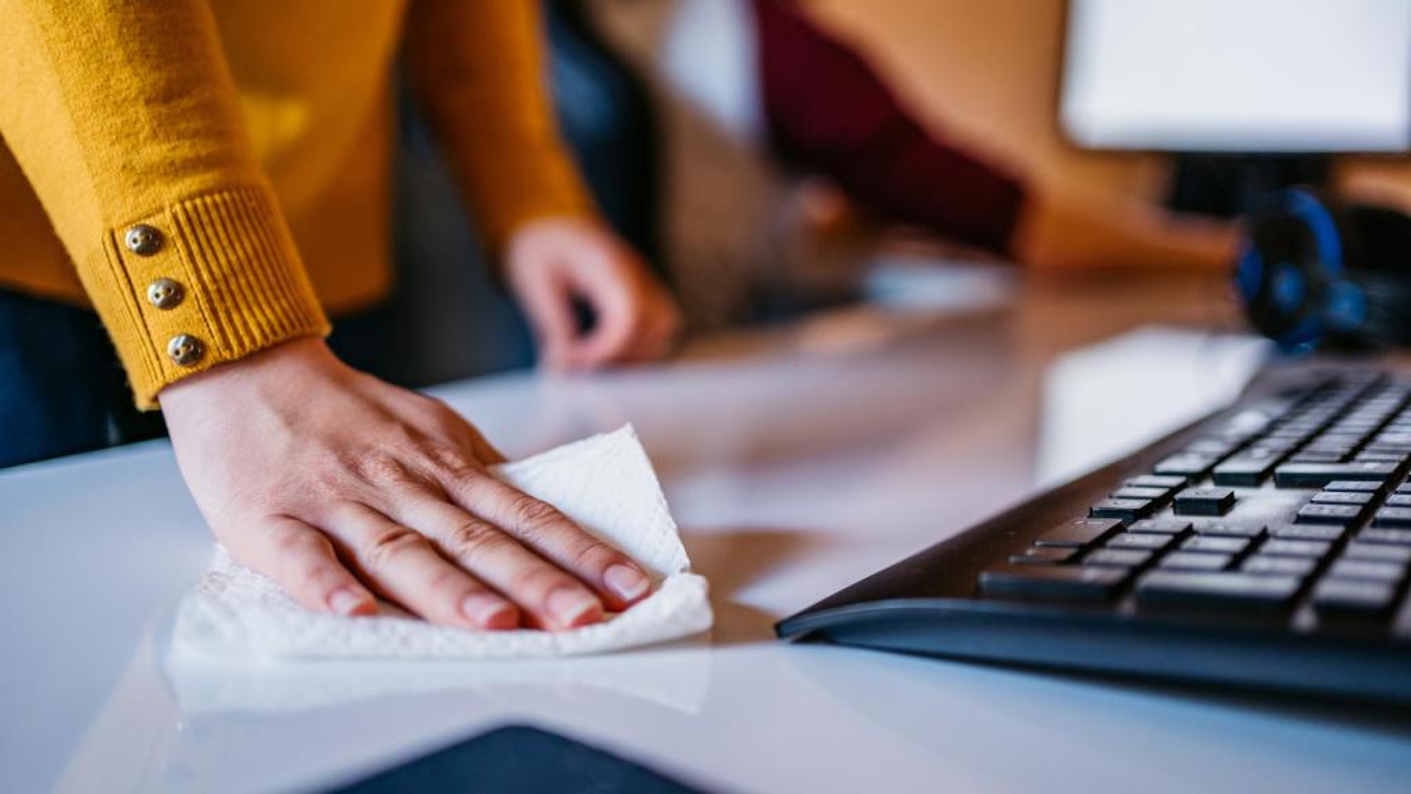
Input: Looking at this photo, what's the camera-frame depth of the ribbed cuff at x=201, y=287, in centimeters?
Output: Around 64.6 centimeters
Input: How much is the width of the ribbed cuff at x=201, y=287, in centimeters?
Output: Around 7.0 centimeters
